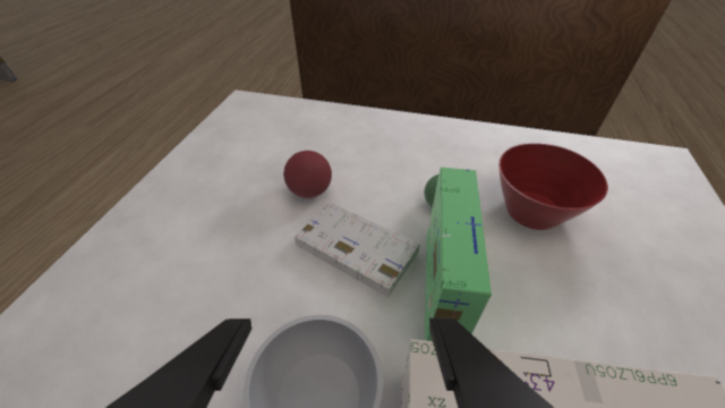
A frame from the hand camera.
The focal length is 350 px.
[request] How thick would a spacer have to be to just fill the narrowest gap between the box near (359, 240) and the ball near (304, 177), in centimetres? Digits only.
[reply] 1.6
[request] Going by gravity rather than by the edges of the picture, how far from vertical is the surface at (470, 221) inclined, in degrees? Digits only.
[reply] 90
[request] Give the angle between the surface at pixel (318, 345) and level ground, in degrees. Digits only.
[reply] 55
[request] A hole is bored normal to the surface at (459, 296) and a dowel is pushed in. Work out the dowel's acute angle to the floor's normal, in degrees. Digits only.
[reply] 89
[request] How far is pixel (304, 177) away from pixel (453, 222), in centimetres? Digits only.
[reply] 18.5
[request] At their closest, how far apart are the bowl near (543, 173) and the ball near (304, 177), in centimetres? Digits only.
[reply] 18.6
